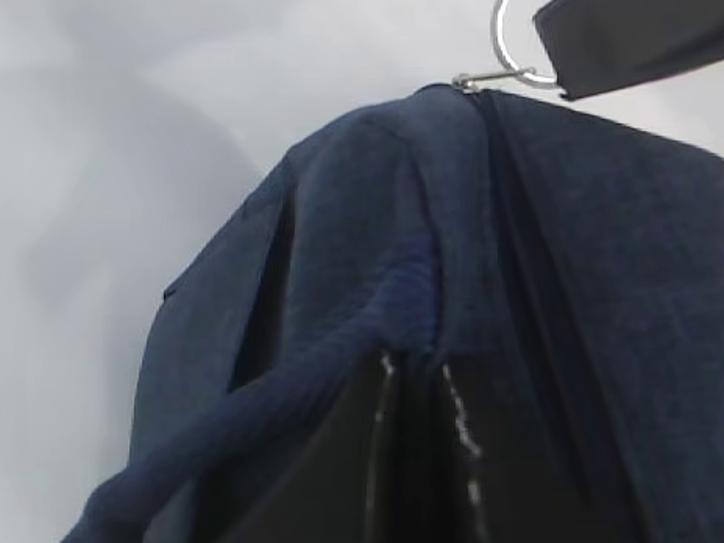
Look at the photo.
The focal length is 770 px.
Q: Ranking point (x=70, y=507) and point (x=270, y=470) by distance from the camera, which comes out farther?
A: point (x=70, y=507)
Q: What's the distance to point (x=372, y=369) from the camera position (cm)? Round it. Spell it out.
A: ten centimetres
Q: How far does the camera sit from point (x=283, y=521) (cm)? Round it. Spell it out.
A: eight centimetres
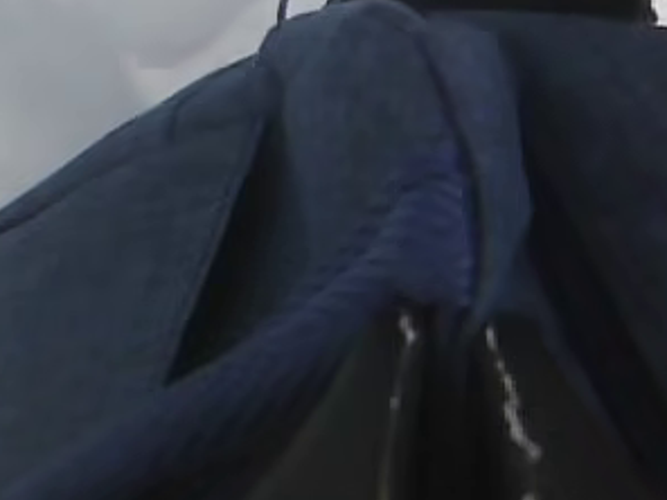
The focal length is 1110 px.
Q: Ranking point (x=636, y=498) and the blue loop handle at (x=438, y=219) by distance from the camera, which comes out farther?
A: the blue loop handle at (x=438, y=219)
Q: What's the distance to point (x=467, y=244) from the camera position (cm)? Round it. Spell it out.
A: eleven centimetres
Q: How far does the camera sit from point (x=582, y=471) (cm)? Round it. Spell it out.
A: eight centimetres
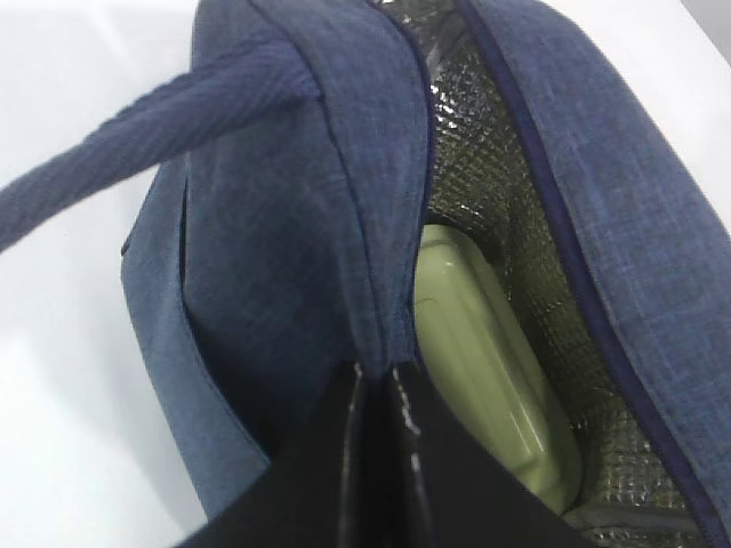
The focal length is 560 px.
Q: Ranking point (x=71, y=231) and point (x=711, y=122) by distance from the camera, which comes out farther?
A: point (x=711, y=122)
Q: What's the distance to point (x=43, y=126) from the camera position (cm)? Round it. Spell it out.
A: twenty-seven centimetres
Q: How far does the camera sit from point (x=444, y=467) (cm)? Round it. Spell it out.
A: eight centimetres
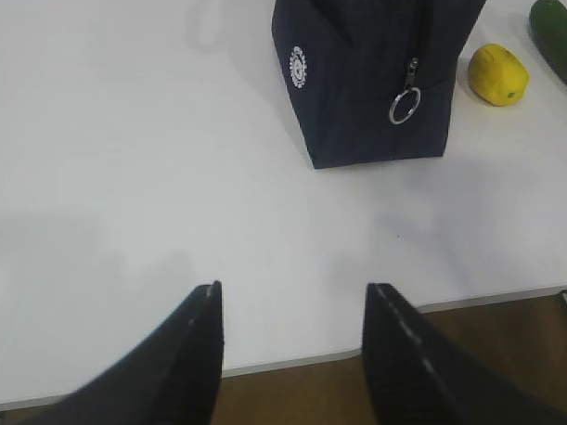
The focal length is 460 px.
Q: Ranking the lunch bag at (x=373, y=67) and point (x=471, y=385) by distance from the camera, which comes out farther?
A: the lunch bag at (x=373, y=67)
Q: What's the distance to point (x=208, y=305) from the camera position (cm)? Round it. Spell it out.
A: twelve centimetres
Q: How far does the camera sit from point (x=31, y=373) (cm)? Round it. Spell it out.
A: twenty-eight centimetres
